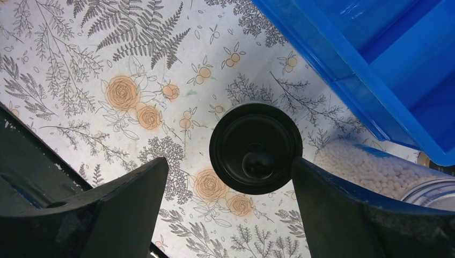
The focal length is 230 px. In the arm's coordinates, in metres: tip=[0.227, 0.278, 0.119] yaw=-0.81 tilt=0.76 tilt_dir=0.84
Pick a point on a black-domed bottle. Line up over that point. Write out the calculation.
Black-domed bottle: pixel (255, 148)
Where the gripper would land: (228, 159)
Gap right in the image ≈ 0.017 m
Gap up in the image ≈ 0.008 m
Image right, in the arm's axes = (cos(yaw), sin(yaw)) = (cos(-0.81), sin(-0.81)) = (0.689, -0.724)
Image up, in the arm's axes = (-sin(yaw), cos(yaw)) = (0.724, 0.689)
Move = gap right * image right + gap up * image up = 0.017 * (0.689, -0.724) + 0.008 * (0.724, 0.689) = (0.018, -0.007) m
Target = tip + move = (0.227, 0.278) + (0.018, -0.007) = (0.245, 0.271) m
Length of the move = sqrt(0.018^2 + (-0.007)^2) = 0.019 m
Lined up to begin with (within 0.02 m)? 0.019 < 0.02, so yes
